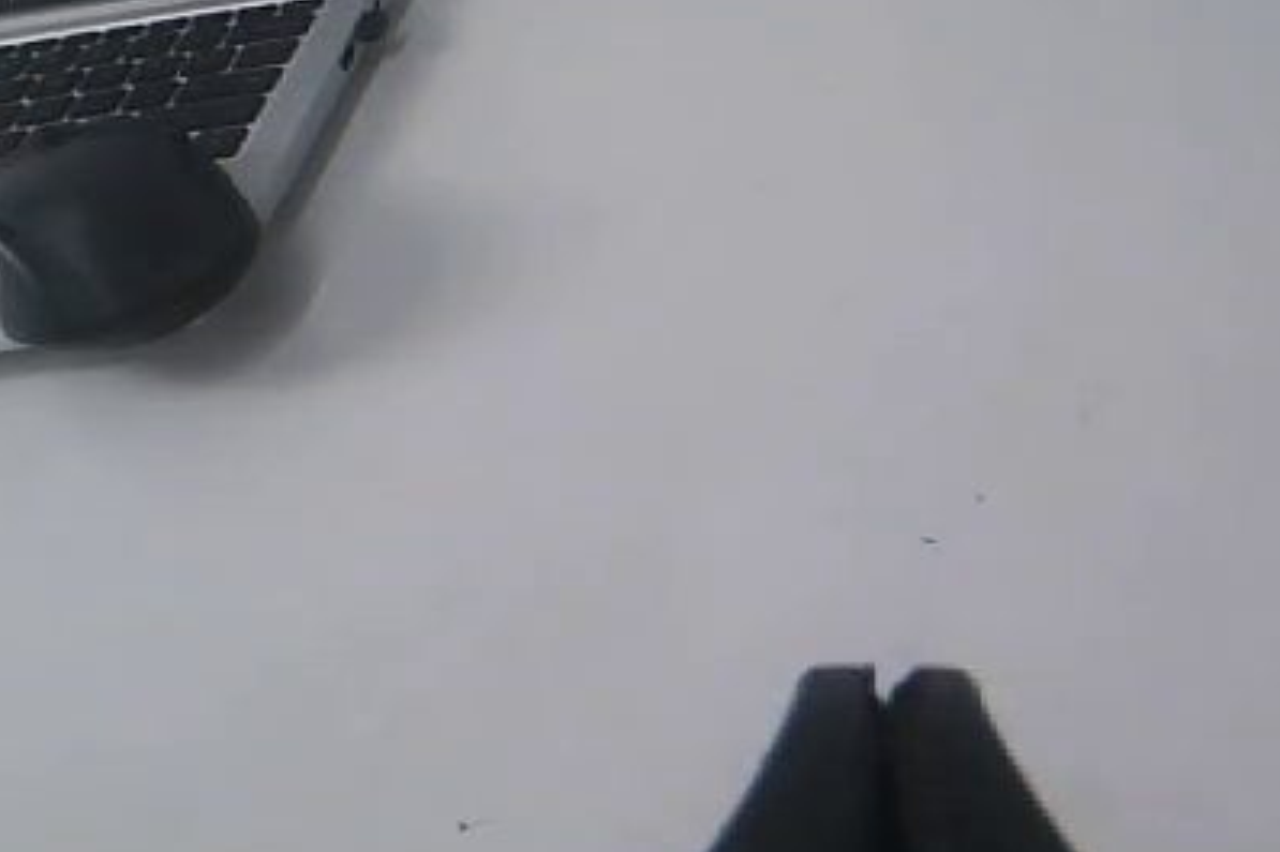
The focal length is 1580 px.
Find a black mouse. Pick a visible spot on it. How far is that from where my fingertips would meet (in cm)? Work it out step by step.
Where the fingertips would meet: pixel (884, 781), depth ≈ 12.0 cm
Black mouse: pixel (120, 236), depth ≈ 40.4 cm
Ahead = object depth − fingertip depth = 40.4 − 12.0 = 28.4 cm
Right of the fingertips ≈ -18.9 cm
Down from the fingertips ≈ -6.3 cm
Straight-line distance = √(ahead² + right² + down²) = √(28.4² + (-18.9)² + (-6.3)²) = 34.7 cm
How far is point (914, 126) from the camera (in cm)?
45.9
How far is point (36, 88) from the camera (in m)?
0.531
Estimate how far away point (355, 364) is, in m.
0.413
